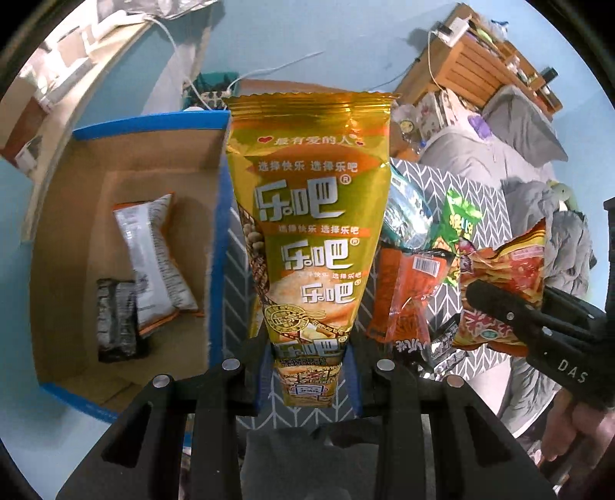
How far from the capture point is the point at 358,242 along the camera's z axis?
0.07 meters

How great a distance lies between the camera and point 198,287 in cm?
25.6

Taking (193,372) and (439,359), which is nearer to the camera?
(193,372)

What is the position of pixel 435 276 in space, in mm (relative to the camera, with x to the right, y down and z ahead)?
(151, 20, 245)

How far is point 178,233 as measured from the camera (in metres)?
0.26

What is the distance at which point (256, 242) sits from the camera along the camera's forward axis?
0.07 metres

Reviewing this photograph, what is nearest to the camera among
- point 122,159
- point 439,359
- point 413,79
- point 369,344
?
point 369,344

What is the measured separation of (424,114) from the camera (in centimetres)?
94.1

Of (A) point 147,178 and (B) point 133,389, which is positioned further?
(A) point 147,178

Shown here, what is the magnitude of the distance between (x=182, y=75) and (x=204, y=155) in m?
1.03

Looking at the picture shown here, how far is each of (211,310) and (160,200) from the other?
14.1 cm

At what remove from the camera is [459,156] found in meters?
0.78

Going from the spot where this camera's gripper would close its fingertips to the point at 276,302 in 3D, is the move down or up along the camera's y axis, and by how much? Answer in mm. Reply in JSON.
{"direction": "up", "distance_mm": 20}

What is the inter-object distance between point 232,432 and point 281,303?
1.79 inches

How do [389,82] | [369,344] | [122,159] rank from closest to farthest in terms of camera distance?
1. [369,344]
2. [122,159]
3. [389,82]

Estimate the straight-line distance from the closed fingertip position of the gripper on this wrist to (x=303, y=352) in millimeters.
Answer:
34

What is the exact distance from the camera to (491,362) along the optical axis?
0.33 meters

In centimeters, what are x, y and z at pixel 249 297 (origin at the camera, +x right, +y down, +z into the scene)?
(-6.7, 4.5, 27.1)

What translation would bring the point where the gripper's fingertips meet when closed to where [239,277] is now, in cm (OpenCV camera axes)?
(-7.9, -1.3, 14.2)

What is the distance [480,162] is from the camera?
75.7cm

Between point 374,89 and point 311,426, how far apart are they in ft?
5.22

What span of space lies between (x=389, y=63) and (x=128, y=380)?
1.59 meters

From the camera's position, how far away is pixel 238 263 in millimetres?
275

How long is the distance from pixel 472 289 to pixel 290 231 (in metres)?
0.13

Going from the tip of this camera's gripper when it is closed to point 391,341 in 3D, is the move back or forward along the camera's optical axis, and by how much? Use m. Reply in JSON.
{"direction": "forward", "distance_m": 0.109}

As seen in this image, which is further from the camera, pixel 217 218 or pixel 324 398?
pixel 217 218

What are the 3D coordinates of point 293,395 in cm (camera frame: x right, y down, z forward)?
(-0.8, 8.6, 13.1)
